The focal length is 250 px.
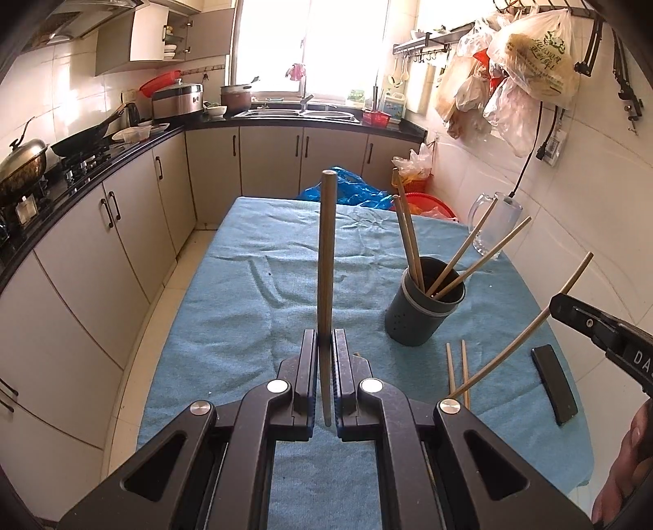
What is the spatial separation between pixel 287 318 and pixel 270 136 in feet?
4.126

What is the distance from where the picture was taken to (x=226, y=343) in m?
0.292

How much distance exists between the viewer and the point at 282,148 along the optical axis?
4.261 feet

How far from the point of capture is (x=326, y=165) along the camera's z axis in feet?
4.524

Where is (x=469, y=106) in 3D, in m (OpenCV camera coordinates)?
(0.559, -0.641, 0.695)

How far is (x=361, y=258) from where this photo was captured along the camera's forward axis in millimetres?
451

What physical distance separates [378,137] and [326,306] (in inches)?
56.00

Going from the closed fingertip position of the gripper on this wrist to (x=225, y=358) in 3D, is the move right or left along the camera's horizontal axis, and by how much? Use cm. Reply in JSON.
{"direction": "left", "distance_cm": 12.0}

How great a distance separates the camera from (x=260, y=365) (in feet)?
0.912

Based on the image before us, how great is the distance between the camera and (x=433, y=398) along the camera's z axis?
0.266m

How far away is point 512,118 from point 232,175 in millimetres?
1458

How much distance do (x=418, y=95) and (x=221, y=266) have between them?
1555 millimetres

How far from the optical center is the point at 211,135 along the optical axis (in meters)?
1.200

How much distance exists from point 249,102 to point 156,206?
1.001 metres

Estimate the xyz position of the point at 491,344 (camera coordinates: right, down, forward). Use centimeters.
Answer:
(27.4, 11.9, 33.5)

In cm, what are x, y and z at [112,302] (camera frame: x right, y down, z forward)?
(-85.9, 12.5, 74.2)

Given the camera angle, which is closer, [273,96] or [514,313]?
[514,313]

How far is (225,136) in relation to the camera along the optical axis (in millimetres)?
1218

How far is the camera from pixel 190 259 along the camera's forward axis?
1418 mm

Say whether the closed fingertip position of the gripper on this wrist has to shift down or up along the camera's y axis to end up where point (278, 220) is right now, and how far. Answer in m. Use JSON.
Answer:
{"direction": "up", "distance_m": 0.142}

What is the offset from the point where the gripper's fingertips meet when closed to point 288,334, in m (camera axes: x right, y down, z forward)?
(-0.047, 0.046, 0.184)

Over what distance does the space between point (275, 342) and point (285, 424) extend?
0.809ft

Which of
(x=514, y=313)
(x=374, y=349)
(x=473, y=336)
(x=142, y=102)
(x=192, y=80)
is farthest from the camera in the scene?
(x=192, y=80)

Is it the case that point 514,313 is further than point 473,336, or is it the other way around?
point 514,313

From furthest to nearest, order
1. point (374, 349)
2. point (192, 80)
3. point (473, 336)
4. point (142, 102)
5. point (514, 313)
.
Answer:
point (192, 80)
point (142, 102)
point (514, 313)
point (473, 336)
point (374, 349)

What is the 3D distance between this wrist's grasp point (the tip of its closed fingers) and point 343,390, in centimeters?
5.4

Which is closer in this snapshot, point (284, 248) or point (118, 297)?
point (284, 248)
